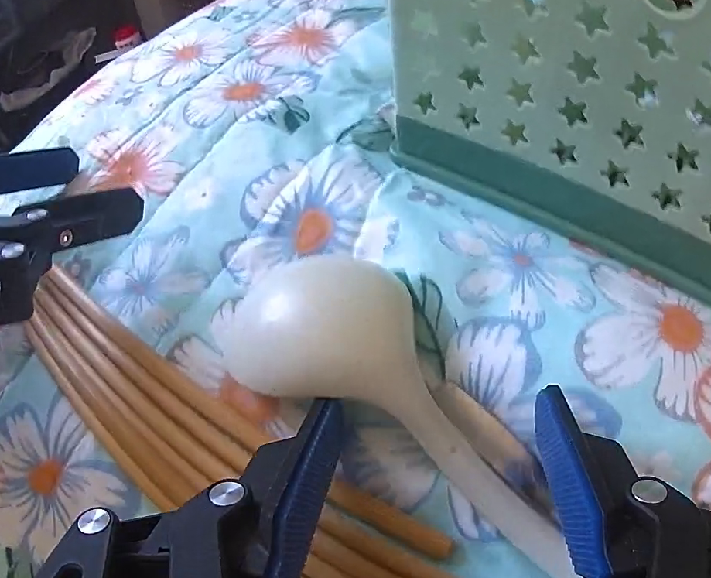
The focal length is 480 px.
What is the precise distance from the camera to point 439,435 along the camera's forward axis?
0.375 feet

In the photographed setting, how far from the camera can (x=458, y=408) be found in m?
0.121

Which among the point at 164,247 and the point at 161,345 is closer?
the point at 161,345

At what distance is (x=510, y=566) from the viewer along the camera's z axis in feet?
0.324

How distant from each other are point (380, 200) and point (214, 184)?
73 mm

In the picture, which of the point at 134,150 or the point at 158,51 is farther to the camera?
the point at 158,51

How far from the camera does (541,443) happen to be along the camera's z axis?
4.13 inches

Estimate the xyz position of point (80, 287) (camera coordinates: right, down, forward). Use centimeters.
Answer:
(-11.3, 0.0, 17.0)

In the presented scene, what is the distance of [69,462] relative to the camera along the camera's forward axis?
0.129 metres

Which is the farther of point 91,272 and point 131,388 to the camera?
point 91,272

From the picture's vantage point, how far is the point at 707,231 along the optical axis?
0.388 ft

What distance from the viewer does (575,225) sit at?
15.0cm

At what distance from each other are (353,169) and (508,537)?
0.452ft

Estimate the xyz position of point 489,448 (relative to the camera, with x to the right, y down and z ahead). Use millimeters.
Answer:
(34, 42, 115)

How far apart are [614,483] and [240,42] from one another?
28.1 cm

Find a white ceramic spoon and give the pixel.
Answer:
(345, 334)

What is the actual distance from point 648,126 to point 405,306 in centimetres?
8.7

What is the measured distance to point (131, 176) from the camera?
201mm

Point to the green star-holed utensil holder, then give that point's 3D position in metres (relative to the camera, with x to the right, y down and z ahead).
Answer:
(661, 86), at (0.080, -0.056, 0.100)
